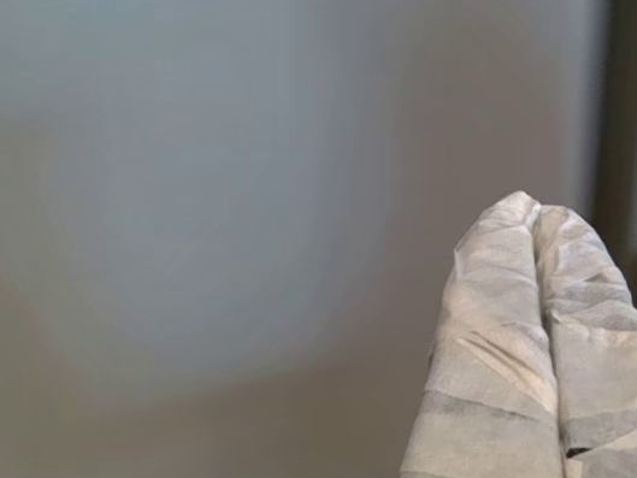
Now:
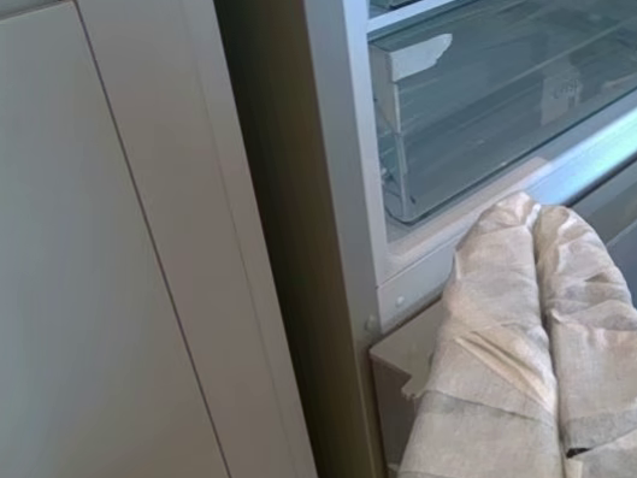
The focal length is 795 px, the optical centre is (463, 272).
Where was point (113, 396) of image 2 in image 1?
[448, 235]
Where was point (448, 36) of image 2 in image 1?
out of view
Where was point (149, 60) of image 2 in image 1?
out of view
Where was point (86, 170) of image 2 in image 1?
[480, 46]
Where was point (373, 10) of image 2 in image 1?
out of view
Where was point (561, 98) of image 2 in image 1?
out of view
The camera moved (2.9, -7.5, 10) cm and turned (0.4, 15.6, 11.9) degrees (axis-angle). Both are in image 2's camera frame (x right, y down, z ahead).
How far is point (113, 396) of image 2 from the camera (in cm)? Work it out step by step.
Match in image 1: (448, 235)
Lens distortion: small
With the camera's turn undone = (448, 235) rotated by (-0.4, -15.6, -11.9) degrees = (219, 266)
Shift in y = 266 - 396 = -130 px
Pixels from centre = 266 - 272 = -6 px
Depth = (focal length * move down - pixels from centre * move ahead) / shift = (795 * (-7.5) - (-6) * 10) / (-130) = (-5962.5 - (-60)) / (-130) = -5902.5 / (-130) = 45.4 cm
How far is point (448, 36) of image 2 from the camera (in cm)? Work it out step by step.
Match in image 1: out of view, so can't triangulate
Depth by eye ≈ 53.9 cm
